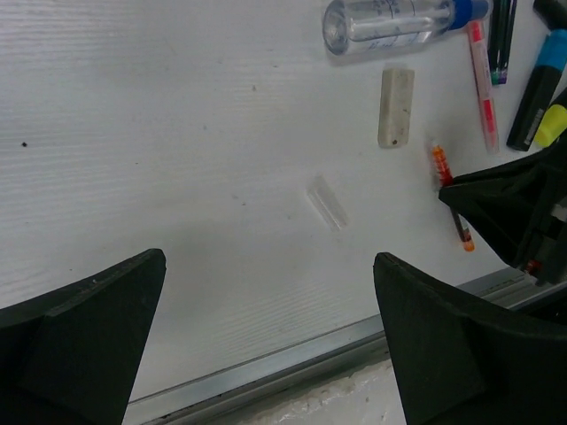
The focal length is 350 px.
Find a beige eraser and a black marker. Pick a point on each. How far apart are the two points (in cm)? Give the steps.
Beige eraser: at (396, 80), depth ~ 24.4 cm
Black marker: at (552, 59), depth ~ 30.4 cm
Gap across the image ~ 16.4 cm
Depth gap = 30.4 - 24.4 = 6.0 cm
Distance = sqrt(gap across the image**2 + depth gap**2) = sqrt(16.4**2 + 6.0**2) = 17.5 cm
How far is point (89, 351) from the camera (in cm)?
9.1
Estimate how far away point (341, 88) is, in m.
0.24
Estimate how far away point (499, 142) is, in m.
0.32
